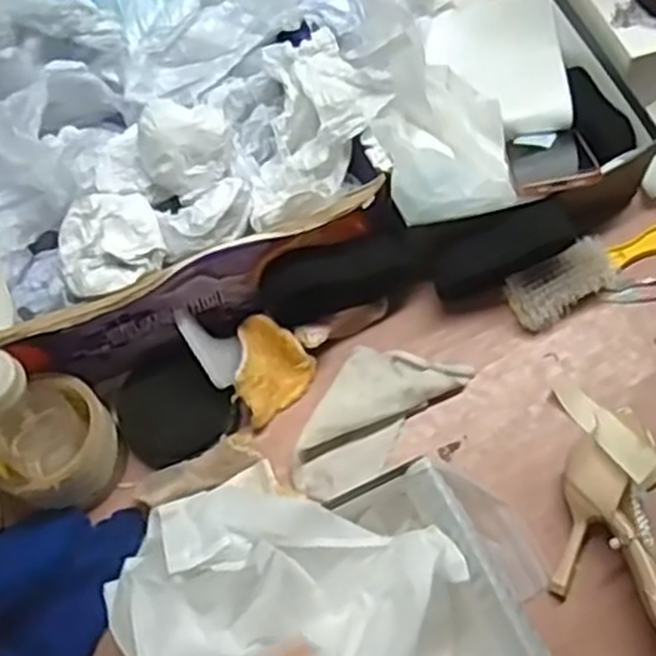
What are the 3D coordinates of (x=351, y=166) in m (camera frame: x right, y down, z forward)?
(0.021, -0.131, 0.661)

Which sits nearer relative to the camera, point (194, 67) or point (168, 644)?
point (168, 644)

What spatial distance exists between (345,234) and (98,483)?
10.49 inches

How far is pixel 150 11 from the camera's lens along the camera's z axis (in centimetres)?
69.0

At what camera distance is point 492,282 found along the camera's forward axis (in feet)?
2.41

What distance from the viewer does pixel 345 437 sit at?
69.8 centimetres

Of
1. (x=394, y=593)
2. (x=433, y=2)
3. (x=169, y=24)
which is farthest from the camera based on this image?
(x=433, y=2)

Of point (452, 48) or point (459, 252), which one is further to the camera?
point (452, 48)

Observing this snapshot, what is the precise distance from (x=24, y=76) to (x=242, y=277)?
9.28 inches

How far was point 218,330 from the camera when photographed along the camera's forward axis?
0.70m

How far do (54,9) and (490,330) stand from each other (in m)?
0.45

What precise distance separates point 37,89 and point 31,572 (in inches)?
14.26

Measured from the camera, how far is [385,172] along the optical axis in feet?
2.09

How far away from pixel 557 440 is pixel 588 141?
11.21 inches

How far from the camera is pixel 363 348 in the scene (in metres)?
0.72

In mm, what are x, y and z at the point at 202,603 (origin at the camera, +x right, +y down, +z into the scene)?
(-71, 159, 502)

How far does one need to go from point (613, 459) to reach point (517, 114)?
14.62 inches

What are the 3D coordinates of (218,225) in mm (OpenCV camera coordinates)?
(-77, -75, 606)

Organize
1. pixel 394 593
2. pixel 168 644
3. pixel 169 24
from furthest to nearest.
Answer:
pixel 169 24 > pixel 394 593 > pixel 168 644

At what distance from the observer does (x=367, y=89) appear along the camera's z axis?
646 mm

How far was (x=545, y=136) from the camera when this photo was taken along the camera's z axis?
76.6 centimetres

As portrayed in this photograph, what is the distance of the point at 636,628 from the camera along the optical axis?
0.62 meters

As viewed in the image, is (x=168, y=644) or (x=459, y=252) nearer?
(x=168, y=644)
